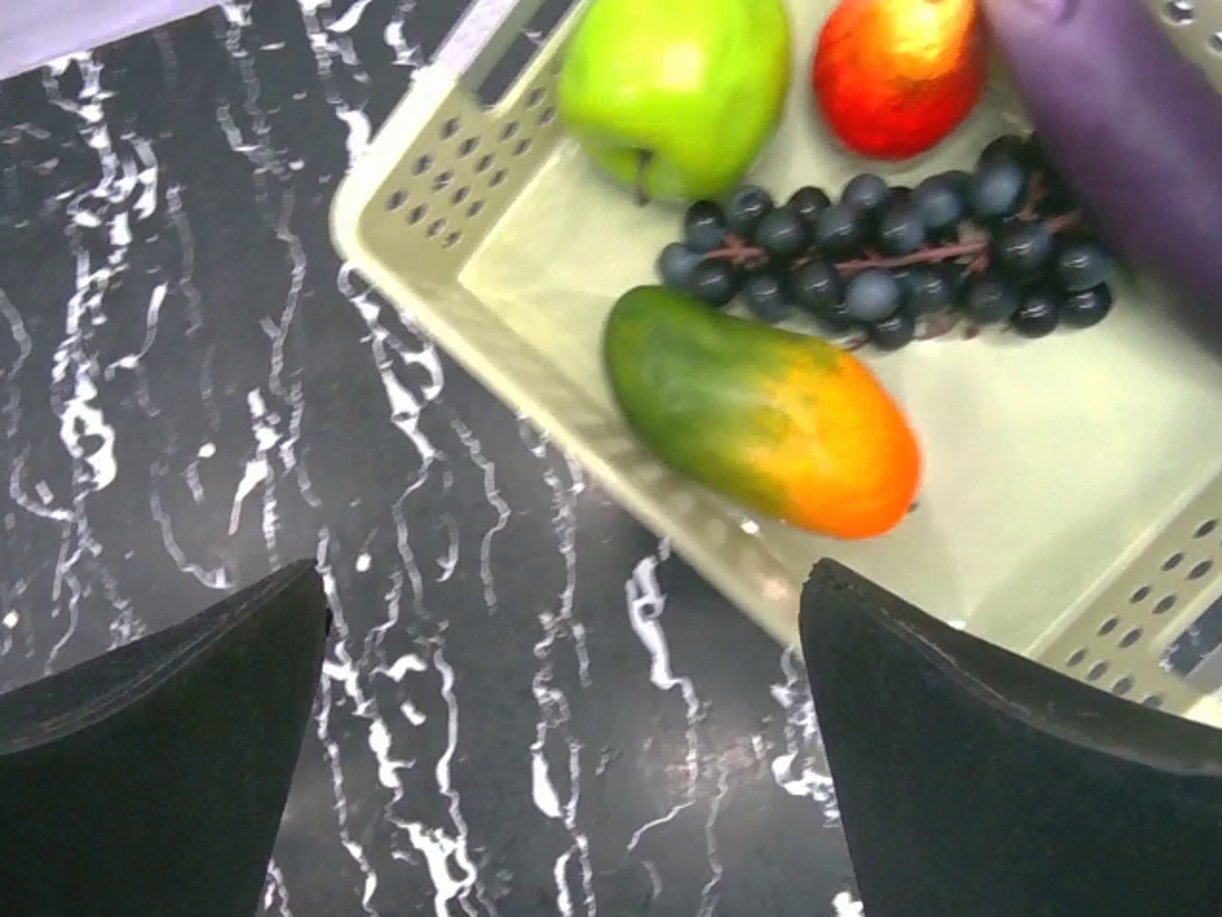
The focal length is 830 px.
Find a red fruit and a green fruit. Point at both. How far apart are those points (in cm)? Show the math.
Red fruit: at (900, 58), depth ≈ 24.9 cm
Green fruit: at (674, 67), depth ≈ 25.0 cm
Difference across the image ≈ 6.8 cm
Depth difference = 25.0 - 24.9 = 0.1 cm
Straight-line distance = √(difference across the image² + depth difference²) = √(6.8² + 0.1²) = 6.8 cm
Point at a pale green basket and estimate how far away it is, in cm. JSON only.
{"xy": [1102, 438], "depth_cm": 29.3}
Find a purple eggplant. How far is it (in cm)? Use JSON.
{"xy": [1203, 209], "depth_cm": 23.1}
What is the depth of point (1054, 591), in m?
0.299
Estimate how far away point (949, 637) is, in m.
0.104
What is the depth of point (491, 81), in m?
0.341
